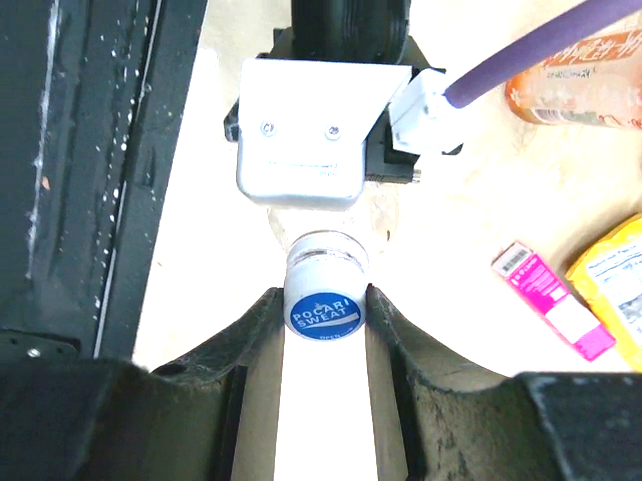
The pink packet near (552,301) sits 15.3 inches from the camera.
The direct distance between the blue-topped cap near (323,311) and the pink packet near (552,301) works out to 13.4 inches.
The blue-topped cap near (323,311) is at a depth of 5.2 inches.
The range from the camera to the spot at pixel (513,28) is 12.8 inches.
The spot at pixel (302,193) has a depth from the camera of 4.9 inches.
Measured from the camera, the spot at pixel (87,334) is 15.2 inches away.
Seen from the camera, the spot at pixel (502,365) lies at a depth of 17.9 inches.
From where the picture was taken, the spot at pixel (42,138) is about 12.5 inches away.
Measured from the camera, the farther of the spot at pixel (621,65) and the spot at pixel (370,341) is the spot at pixel (621,65).
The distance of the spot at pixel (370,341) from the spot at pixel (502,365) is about 15.5 inches.
